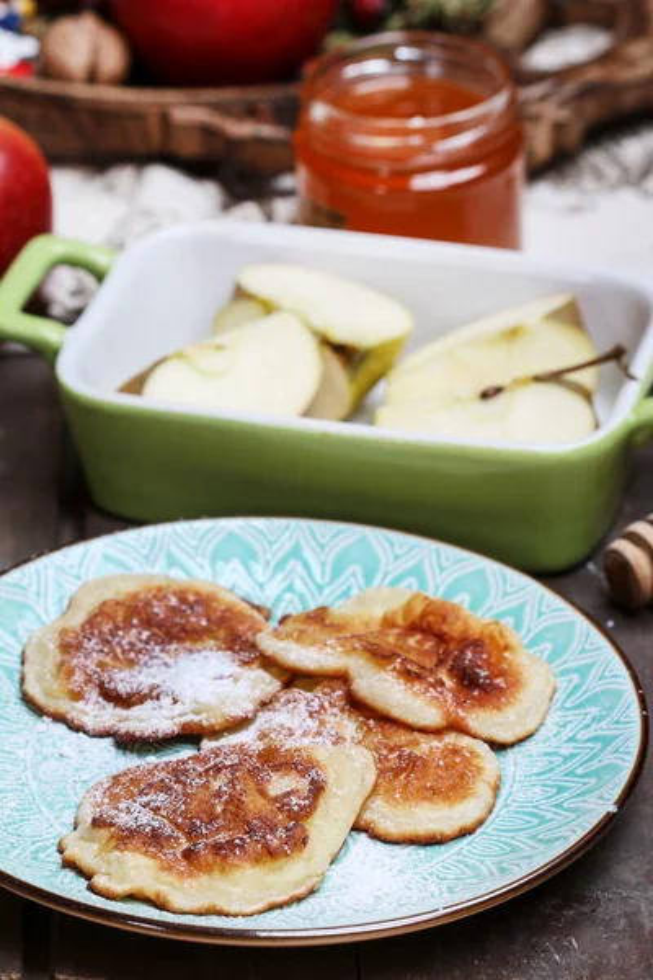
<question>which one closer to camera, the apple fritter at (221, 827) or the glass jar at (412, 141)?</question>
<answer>The apple fritter.</answer>
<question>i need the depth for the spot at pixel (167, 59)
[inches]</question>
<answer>About 38.4 in.</answer>
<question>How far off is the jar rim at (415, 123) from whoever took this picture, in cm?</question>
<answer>About 80.3 cm.</answer>
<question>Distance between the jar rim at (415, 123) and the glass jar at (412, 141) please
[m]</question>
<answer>About 0.007 m.</answer>
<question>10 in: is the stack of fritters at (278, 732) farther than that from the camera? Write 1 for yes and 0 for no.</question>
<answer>1</answer>
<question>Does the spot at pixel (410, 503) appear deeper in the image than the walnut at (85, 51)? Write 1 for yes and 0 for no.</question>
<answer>0</answer>
